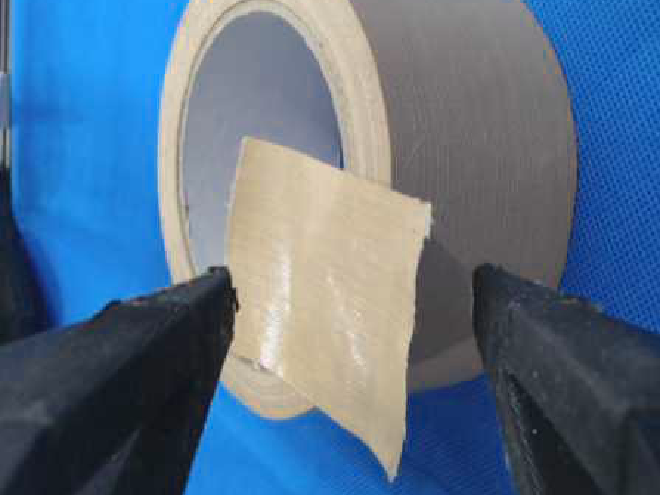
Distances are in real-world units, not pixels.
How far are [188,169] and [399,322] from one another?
100 mm

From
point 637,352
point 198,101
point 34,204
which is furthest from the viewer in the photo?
point 34,204

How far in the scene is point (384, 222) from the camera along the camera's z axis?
16.3 centimetres

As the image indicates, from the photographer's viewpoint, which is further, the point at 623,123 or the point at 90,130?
the point at 90,130

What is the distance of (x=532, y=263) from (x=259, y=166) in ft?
0.206

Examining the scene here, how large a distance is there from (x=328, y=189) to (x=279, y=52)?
53 mm

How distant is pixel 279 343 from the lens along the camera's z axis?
7.81 inches

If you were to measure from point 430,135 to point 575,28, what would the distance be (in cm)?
4.2

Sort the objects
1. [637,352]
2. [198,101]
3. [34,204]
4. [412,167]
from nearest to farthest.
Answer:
[637,352], [412,167], [198,101], [34,204]

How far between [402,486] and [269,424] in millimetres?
72

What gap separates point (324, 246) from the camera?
183 mm

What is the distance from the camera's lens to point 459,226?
0.173 metres

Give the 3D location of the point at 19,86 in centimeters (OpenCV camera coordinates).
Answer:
(-17.2, -8.9, 52.2)

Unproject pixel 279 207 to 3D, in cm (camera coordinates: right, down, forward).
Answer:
(-1.1, -0.8, 19.8)

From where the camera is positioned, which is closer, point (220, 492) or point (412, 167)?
point (412, 167)

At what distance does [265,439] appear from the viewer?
1.002 feet

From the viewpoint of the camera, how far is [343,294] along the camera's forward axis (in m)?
0.176

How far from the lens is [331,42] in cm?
17.4

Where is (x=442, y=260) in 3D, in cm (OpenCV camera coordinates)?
(2.1, 0.2, 17.3)

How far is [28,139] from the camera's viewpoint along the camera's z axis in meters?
0.512

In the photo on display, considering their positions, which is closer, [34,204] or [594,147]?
[594,147]

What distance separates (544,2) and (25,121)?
38.4 cm

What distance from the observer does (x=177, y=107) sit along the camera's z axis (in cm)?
23.9
